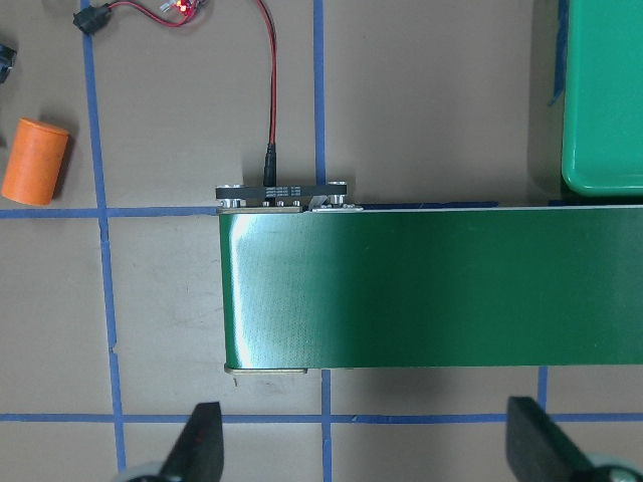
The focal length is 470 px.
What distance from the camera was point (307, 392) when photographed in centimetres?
53.1

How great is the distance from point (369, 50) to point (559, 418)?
455 millimetres

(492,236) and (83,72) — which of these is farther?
(83,72)

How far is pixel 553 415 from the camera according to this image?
524 mm

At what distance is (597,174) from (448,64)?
0.193 m

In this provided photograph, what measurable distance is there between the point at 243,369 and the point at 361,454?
19.4cm

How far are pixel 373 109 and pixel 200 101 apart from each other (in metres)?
0.182

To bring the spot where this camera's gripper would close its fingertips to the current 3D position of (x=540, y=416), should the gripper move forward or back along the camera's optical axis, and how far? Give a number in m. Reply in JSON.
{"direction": "back", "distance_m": 0.031}

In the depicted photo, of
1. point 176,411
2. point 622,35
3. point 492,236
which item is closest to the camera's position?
point 492,236

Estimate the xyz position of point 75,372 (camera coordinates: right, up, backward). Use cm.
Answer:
(-28.7, -14.9, -53.8)

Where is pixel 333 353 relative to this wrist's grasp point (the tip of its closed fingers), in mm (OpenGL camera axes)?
(-4, -49, -285)

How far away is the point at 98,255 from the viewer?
0.518 m

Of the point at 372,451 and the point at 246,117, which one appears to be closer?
the point at 246,117

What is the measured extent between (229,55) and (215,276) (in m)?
0.235

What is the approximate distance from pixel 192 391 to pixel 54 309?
0.595ft

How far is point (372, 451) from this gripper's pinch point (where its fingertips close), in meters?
0.422

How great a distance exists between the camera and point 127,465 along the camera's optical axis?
0.552m

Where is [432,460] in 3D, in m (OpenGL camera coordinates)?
(0.125, -0.251, -0.537)

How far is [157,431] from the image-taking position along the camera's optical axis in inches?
21.42

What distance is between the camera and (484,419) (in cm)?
52.8

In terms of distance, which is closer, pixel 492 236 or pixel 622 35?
pixel 492 236

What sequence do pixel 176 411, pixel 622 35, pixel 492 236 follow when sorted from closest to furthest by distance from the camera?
1. pixel 492 236
2. pixel 622 35
3. pixel 176 411

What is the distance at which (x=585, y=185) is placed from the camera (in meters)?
0.465

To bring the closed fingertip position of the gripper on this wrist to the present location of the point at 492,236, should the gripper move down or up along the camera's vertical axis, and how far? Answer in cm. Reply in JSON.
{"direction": "up", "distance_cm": 6.3}

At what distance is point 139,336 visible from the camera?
52.9 centimetres

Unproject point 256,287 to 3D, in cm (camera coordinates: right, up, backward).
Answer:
(-6.4, -4.2, -44.1)

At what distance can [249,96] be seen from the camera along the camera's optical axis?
19.23 inches
